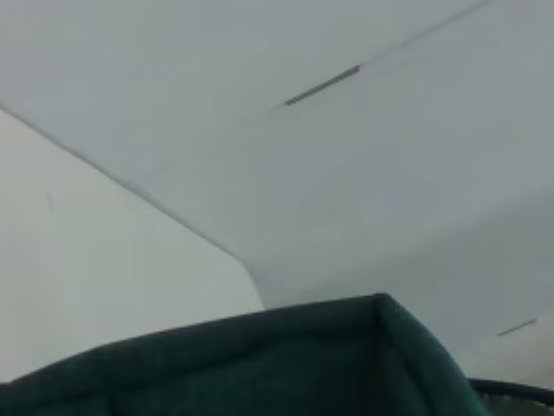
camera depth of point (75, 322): 57.4 centimetres
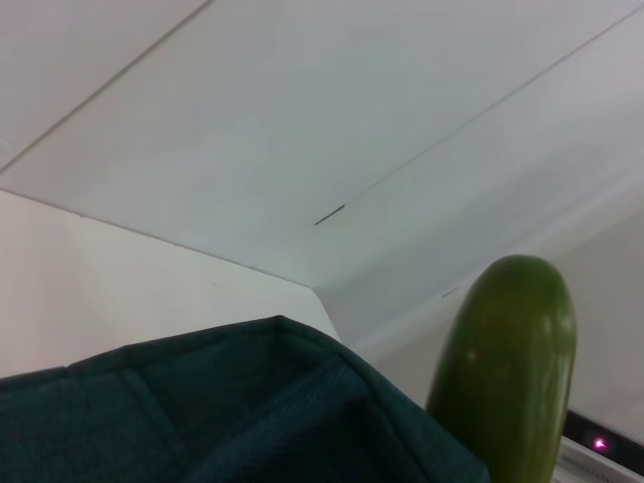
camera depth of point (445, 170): 74.8 centimetres
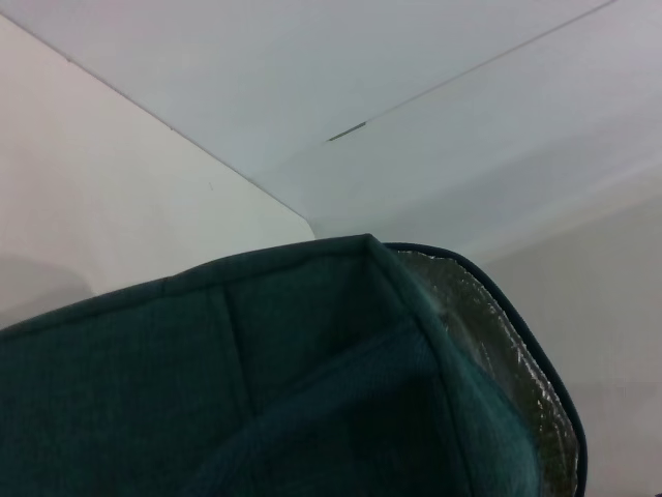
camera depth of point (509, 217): 116.8 centimetres
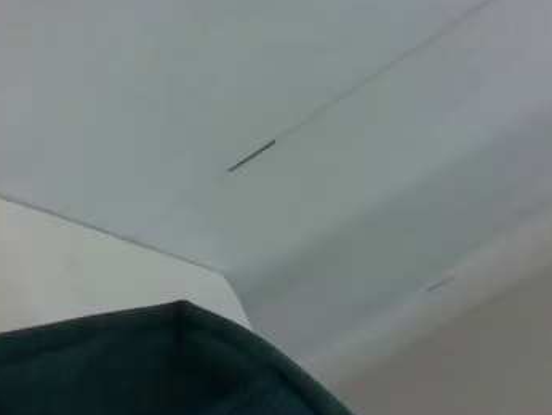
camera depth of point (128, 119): 60.2 centimetres
